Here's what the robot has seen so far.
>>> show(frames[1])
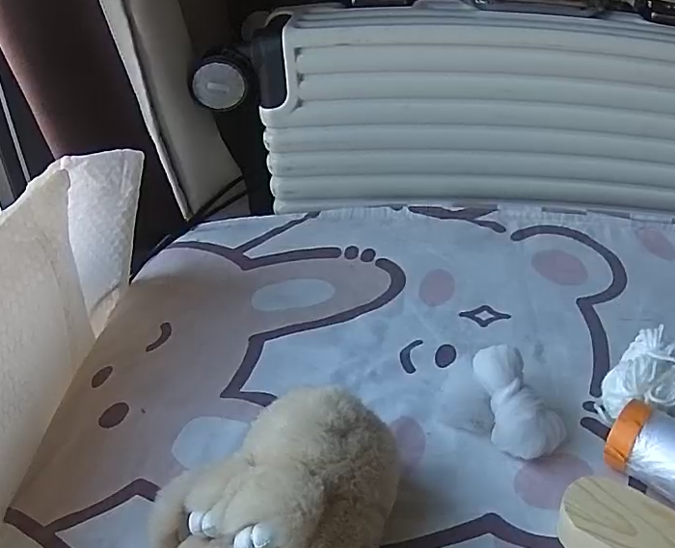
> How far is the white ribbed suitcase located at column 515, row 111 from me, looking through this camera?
602 millimeters
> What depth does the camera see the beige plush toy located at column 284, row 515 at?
314 millimeters
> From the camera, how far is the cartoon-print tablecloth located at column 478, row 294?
558 millimeters
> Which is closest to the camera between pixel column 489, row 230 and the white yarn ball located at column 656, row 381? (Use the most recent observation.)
the white yarn ball located at column 656, row 381
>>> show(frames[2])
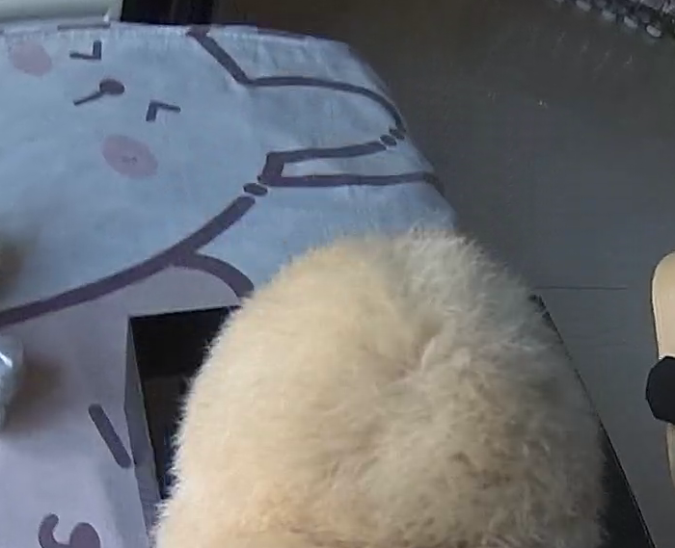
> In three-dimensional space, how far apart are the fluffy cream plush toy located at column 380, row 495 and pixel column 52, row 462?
246 millimeters
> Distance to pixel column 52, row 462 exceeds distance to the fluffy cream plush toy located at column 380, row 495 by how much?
203 millimeters
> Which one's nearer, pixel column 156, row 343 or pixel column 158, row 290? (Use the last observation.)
pixel column 156, row 343
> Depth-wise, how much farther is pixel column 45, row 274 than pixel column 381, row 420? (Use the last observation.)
265 millimeters
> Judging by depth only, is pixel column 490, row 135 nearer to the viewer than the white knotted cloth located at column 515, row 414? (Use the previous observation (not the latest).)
no
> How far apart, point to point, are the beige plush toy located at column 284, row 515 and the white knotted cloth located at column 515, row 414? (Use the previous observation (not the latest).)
159 millimeters
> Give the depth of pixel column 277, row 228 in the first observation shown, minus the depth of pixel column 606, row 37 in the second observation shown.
-657 millimeters
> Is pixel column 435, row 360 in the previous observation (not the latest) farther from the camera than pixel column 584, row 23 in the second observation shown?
no
